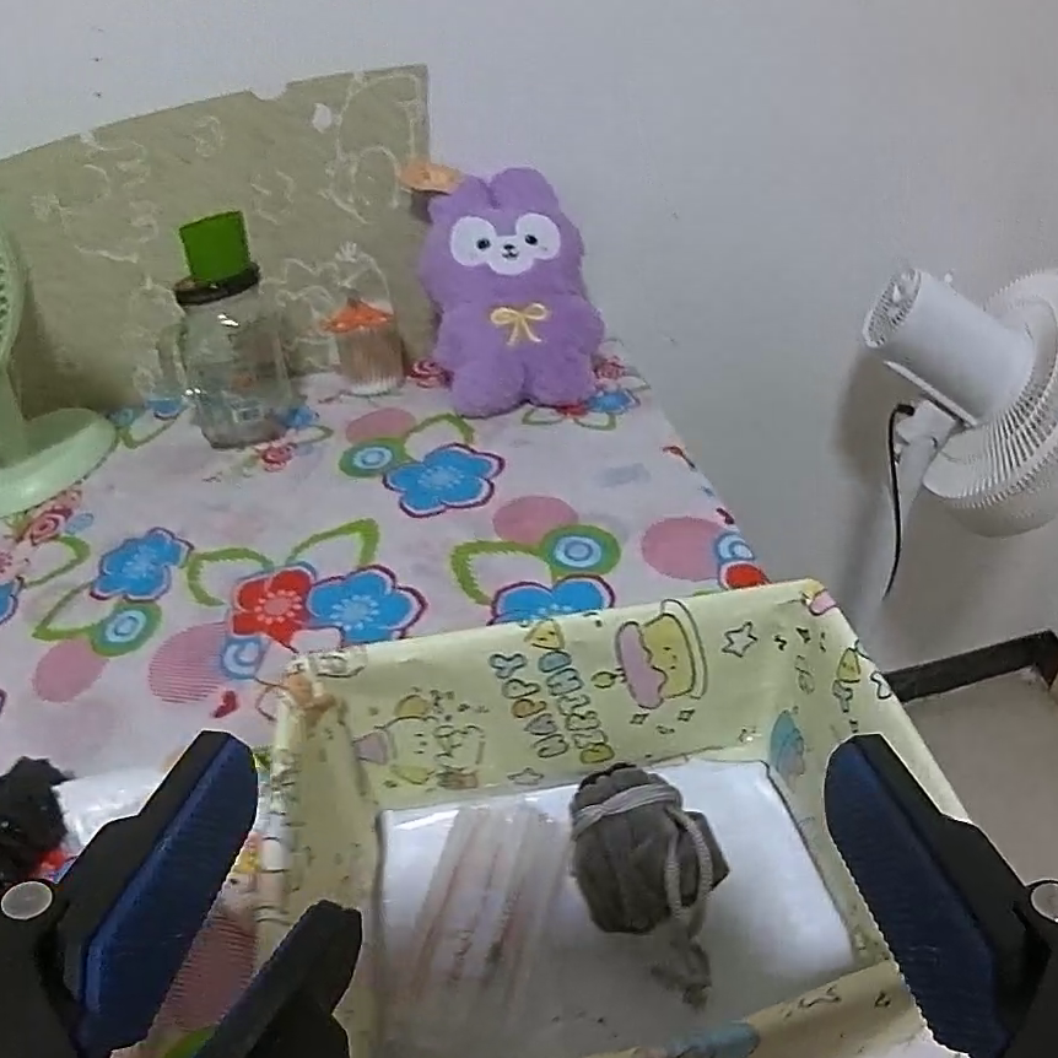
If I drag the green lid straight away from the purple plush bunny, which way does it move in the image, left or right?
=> Left
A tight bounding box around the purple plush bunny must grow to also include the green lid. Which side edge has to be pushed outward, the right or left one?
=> Left
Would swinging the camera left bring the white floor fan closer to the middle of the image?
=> No
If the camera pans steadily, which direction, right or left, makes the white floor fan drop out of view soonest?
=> Left
